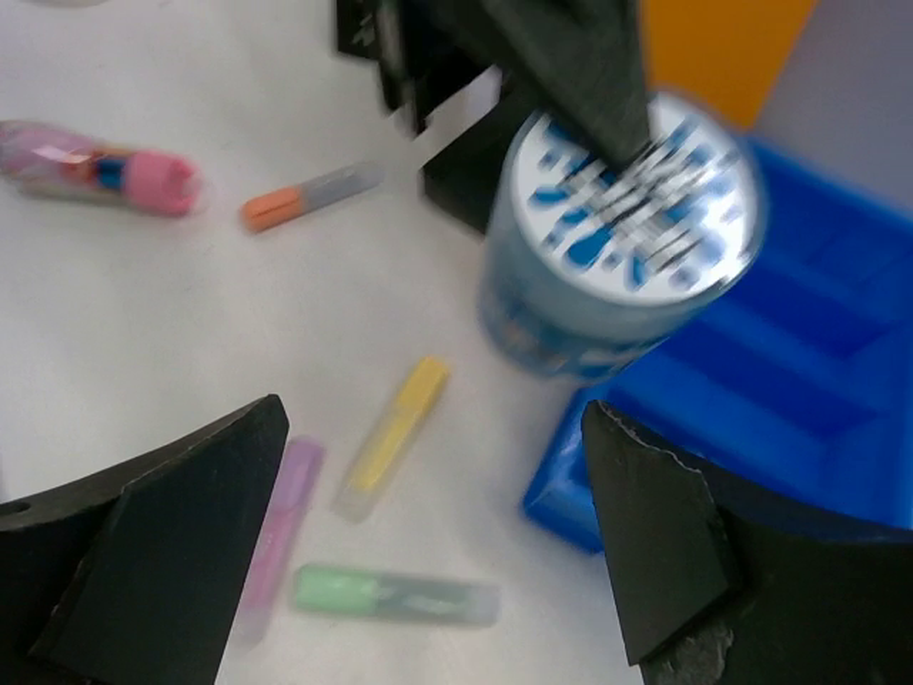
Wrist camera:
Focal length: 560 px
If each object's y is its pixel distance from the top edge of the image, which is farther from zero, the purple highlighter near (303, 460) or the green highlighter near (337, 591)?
The green highlighter
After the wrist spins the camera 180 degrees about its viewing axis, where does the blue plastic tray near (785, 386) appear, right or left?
Left
